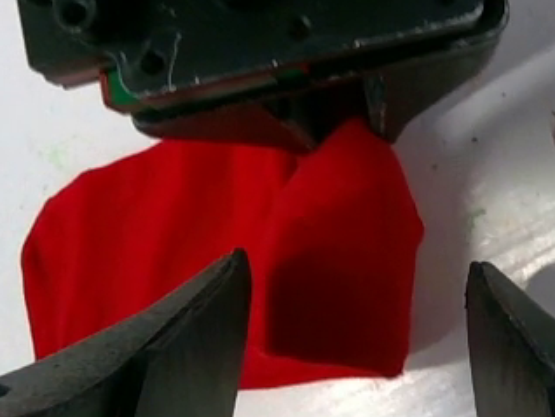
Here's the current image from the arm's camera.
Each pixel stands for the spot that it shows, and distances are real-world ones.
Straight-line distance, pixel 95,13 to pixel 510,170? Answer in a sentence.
The vector from pixel 95,13 to pixel 510,170 has a length of 11.2 cm.
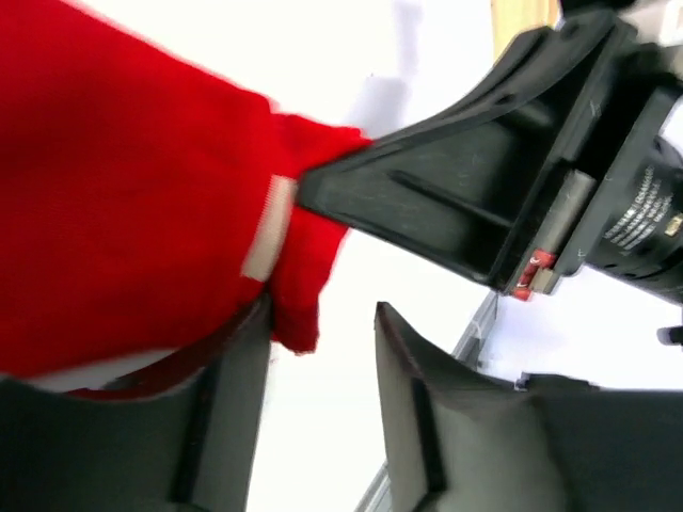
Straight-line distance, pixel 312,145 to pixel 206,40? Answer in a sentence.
The vector from pixel 312,145 to pixel 206,40 has a length of 4.7 cm.
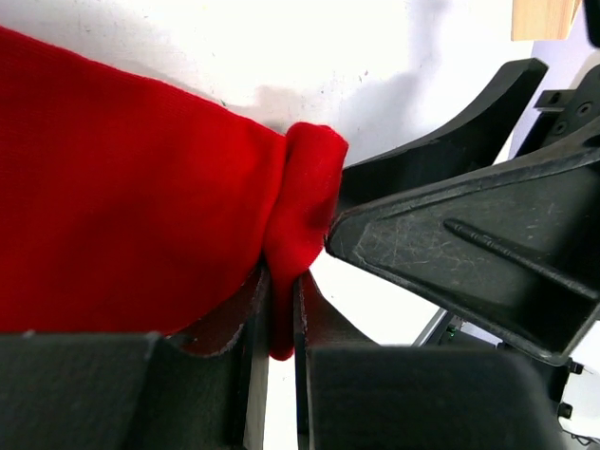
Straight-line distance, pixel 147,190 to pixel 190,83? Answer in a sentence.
The vector from pixel 147,190 to pixel 190,83 has a length of 3.9 cm.
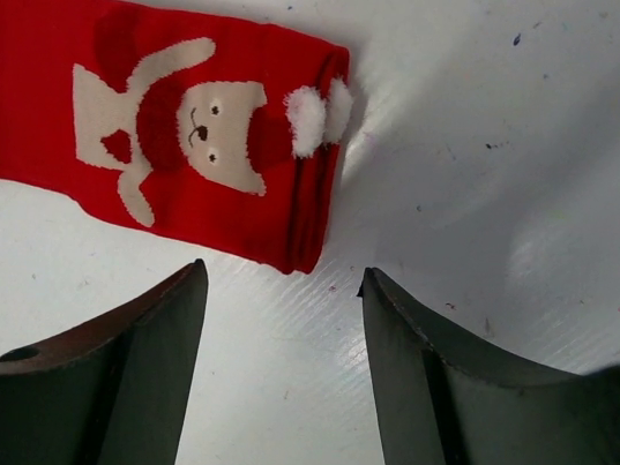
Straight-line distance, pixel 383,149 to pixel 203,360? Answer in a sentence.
The vector from pixel 383,149 to pixel 203,360 has a length of 12.3 cm.
